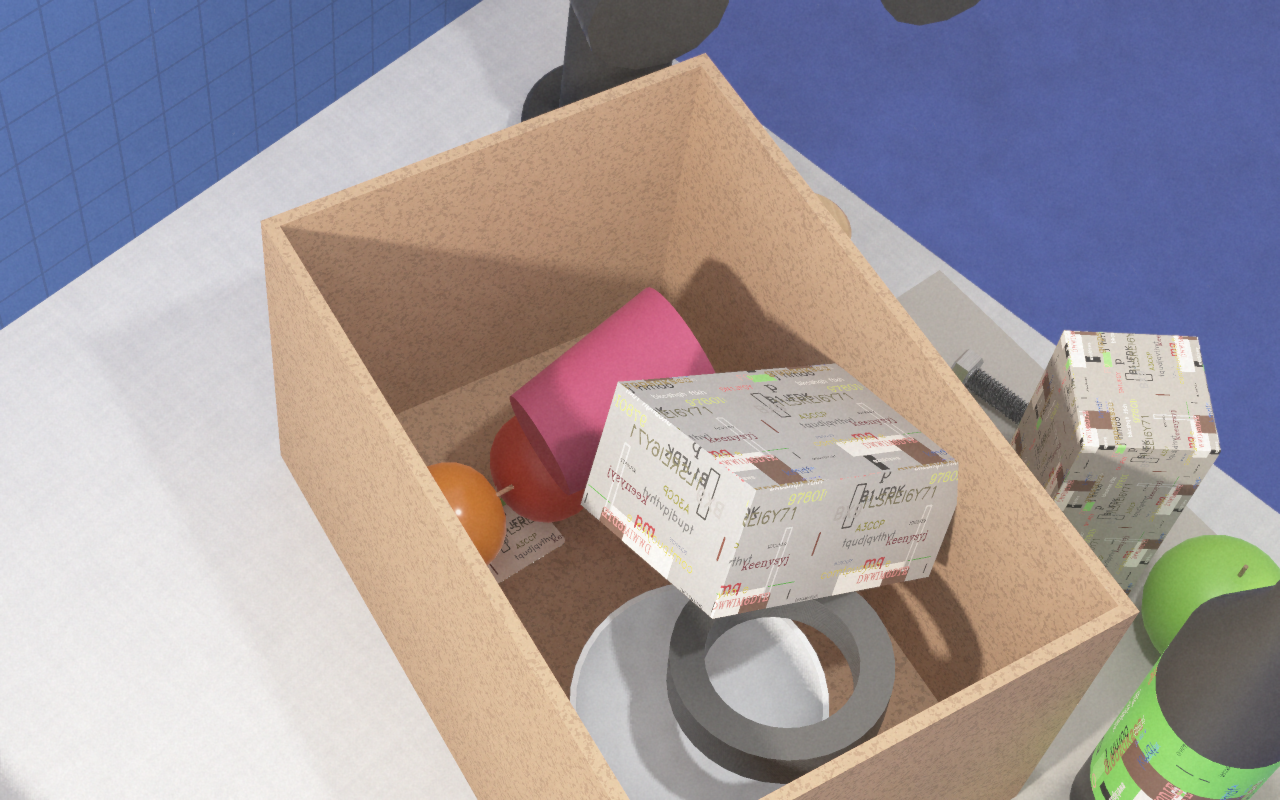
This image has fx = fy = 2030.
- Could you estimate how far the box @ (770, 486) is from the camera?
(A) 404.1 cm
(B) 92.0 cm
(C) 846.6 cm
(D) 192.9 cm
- B
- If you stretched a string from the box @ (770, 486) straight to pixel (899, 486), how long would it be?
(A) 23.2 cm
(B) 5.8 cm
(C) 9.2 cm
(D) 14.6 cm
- C
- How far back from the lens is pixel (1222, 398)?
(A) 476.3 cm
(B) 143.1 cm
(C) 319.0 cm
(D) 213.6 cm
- D
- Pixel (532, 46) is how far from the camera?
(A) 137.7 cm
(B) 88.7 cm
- A
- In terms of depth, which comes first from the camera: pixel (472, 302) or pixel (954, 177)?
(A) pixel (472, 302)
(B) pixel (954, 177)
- A
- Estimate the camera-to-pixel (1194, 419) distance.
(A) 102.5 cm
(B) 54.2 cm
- A
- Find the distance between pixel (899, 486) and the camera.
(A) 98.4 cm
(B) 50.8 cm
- A
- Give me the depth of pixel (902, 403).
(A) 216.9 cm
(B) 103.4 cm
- B
